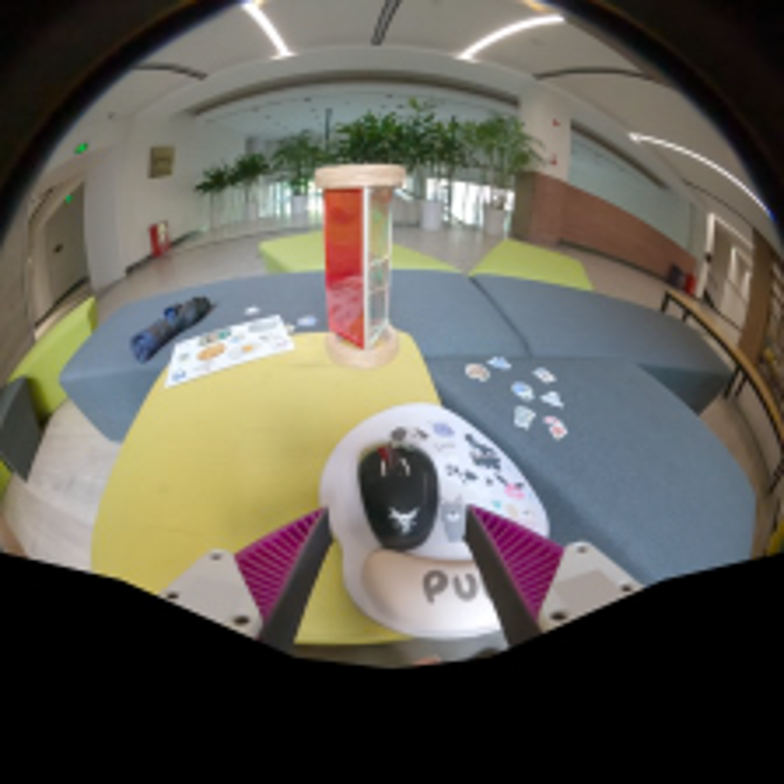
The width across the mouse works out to 0.056 m.
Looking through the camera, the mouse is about 0.227 m away.
